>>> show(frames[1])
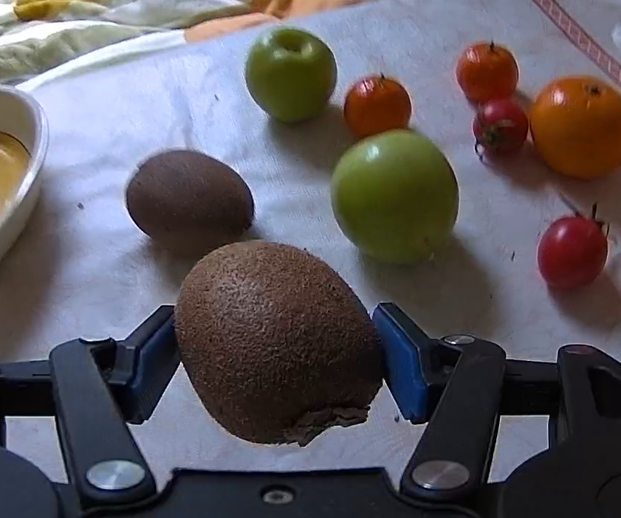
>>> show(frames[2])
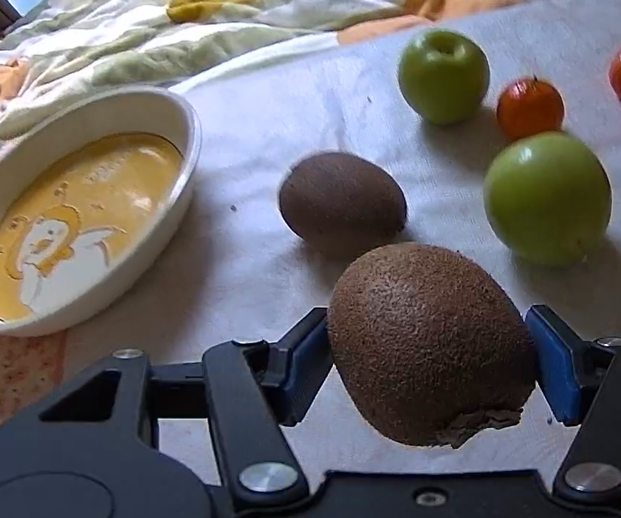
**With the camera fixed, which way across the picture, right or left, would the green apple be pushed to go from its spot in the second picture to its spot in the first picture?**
Left

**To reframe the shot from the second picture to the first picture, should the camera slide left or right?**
Right

